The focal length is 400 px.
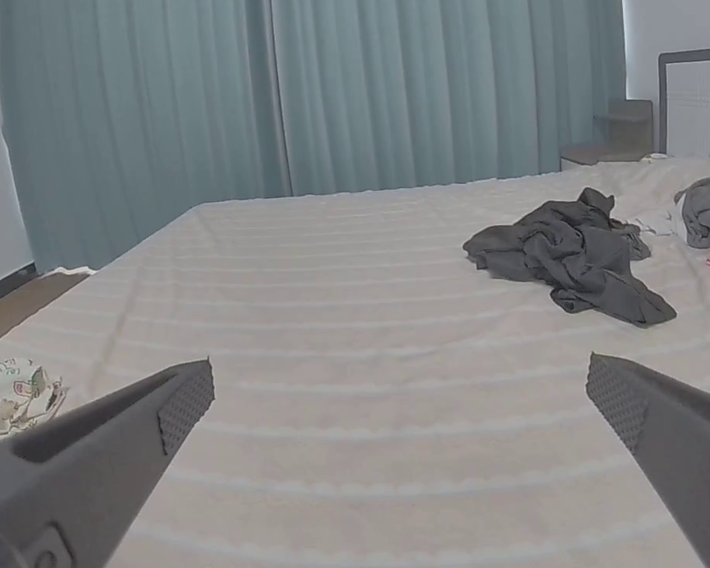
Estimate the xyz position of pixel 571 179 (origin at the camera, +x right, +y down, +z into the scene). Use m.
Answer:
(0.775, -0.342, 1.278)

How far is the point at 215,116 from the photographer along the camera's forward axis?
67.05 inches

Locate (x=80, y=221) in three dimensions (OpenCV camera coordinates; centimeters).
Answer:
(-154.7, -26.1, 202.7)

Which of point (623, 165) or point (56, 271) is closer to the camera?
point (623, 165)

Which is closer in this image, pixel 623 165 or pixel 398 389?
pixel 398 389

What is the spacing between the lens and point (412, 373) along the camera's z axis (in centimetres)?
55.3

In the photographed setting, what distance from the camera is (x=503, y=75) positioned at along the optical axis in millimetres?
1541

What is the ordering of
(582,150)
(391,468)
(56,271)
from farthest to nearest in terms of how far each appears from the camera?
(56,271) → (582,150) → (391,468)

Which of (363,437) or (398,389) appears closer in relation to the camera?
(363,437)

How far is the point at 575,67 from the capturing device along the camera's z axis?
152.1cm

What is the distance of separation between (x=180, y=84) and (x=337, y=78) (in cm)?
76.1

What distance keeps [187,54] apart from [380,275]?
4.920 ft

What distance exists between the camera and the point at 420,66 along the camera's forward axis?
1537mm

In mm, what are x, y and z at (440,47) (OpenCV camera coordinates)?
(368, -1003, 1493)

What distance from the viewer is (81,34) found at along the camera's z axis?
60.91 inches

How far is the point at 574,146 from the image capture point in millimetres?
1722

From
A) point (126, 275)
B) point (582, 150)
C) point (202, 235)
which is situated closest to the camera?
point (126, 275)

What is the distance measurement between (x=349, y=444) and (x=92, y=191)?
2.143 m

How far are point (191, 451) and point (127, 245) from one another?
77.67 inches

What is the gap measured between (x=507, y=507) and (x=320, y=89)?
165.9 centimetres

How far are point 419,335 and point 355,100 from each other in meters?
1.319

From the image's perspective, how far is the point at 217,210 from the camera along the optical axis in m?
1.458

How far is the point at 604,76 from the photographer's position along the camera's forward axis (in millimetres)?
1535
